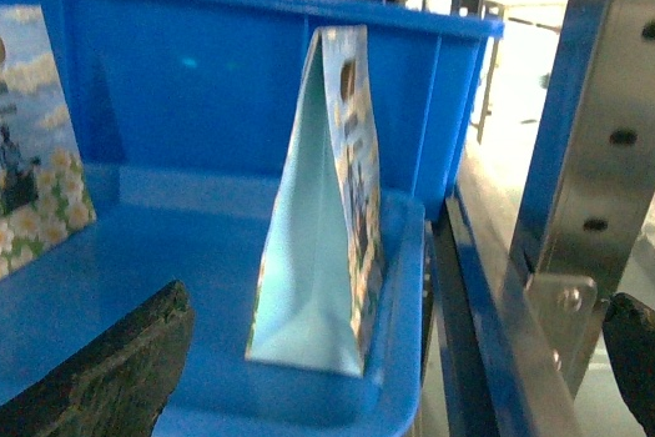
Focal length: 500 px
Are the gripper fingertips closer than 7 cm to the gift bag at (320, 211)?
Nope
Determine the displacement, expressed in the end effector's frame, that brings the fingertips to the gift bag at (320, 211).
2.8 cm to the left; 6.4 cm down; 13.1 cm forward
